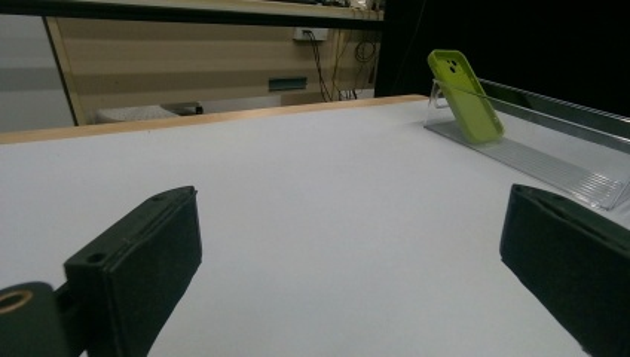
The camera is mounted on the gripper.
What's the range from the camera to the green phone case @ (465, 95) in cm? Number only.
43.6

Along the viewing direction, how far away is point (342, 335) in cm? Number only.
17.9

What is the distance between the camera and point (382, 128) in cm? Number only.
48.3

